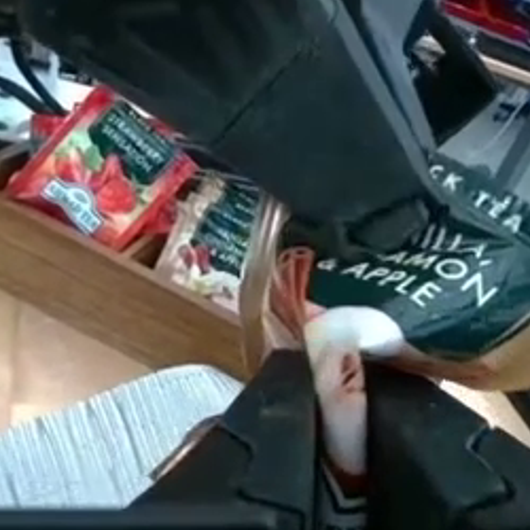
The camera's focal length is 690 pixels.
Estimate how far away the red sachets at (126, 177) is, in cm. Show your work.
Actual span ≈ 7.0 cm
Edges: (49, 138), (169, 200)
Span in pixels = √((169 - 49)² + (200 - 138)²) = 135 px
Depth = focal length × actual span / span in pixels = 690 × 7.0 / 135 = 35.8 cm
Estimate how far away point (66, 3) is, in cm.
11.9
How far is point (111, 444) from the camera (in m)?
0.287
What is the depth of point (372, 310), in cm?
9.8
